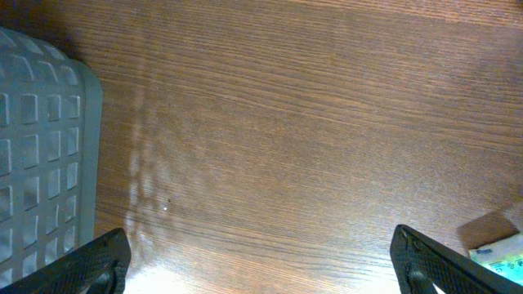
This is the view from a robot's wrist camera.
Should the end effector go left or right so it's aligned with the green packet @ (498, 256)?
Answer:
right
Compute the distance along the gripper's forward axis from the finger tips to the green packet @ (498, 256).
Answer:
approximately 117 millimetres
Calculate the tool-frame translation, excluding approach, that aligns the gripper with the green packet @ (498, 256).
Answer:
235 millimetres right, 140 millimetres down
